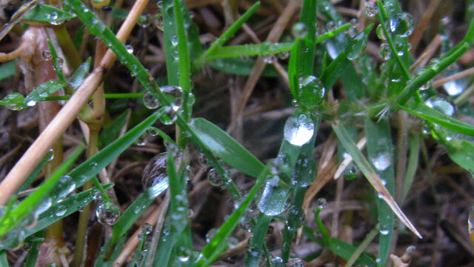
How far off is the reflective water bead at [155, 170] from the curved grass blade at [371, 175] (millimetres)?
25 millimeters.
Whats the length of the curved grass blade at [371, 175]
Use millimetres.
16 millimeters.
